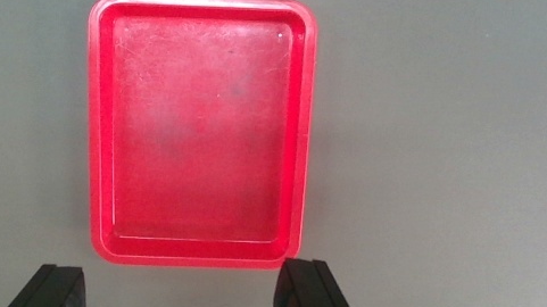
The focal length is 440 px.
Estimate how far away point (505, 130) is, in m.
0.556
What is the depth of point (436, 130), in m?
0.556
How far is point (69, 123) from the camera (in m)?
0.556
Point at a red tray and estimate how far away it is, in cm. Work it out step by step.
Pixel: (200, 83)
Edge pixels: (90, 127), (308, 135)
Size in the image = sqrt((308 - 90)**2 + (135 - 127)**2) = 218 px
Actual size ~ 26.2 cm
Distance = focal length * actual size / size in the image = 440 * 26.2 / 218 = 52.9 cm
